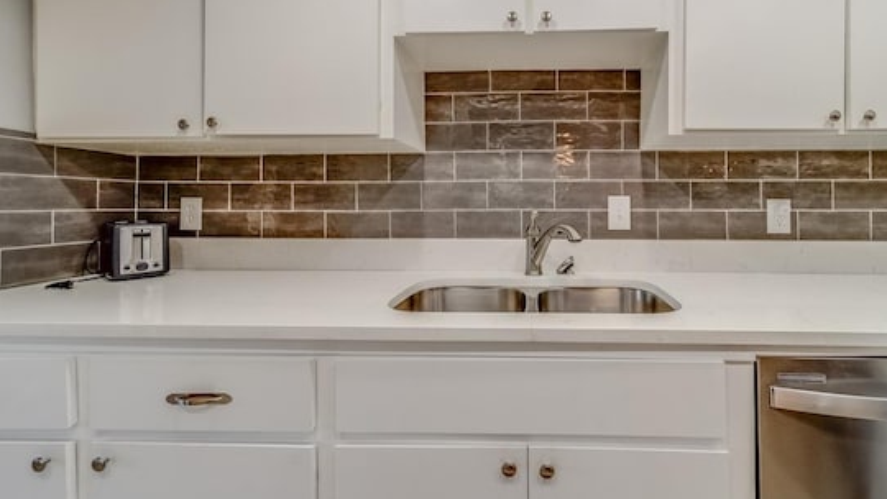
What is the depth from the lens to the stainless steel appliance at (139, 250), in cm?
154.2
